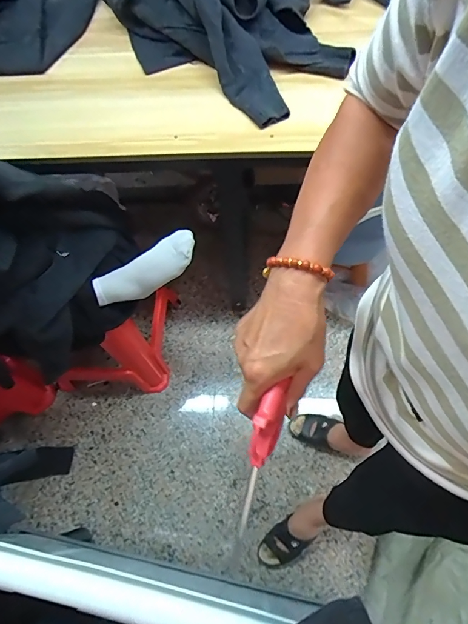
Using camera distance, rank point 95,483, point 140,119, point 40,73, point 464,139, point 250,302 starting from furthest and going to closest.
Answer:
point 250,302 > point 95,483 > point 40,73 > point 140,119 > point 464,139

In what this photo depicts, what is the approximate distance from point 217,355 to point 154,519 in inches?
20.56

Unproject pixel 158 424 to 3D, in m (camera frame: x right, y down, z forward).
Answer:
(-0.241, 0.359, 1.254)

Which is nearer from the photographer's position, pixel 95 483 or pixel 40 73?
pixel 40 73

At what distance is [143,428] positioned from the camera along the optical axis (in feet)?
4.097

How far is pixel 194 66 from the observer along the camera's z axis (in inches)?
32.79

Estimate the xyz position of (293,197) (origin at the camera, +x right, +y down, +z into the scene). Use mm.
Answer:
(237, -461, 1579)

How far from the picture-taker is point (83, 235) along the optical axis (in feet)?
2.863

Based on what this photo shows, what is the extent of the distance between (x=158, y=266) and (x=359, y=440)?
2.259 ft

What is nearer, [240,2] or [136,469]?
[240,2]

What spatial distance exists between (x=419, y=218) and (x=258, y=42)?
748 mm

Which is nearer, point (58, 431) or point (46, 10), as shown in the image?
point (46, 10)

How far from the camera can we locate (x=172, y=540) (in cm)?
110.6

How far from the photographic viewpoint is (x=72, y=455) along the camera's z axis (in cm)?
122.6

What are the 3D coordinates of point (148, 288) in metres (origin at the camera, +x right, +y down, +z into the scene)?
(-0.192, -0.054, 0.881)

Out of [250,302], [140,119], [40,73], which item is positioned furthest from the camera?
[250,302]

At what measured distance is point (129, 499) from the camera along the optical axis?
1160 millimetres

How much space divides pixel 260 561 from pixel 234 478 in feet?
0.735

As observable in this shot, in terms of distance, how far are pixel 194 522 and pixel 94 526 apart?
0.290 m

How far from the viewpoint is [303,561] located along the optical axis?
3.551 feet

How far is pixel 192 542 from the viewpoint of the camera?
1101 mm

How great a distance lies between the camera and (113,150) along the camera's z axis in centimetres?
74.3

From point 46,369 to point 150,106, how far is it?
24.52 inches
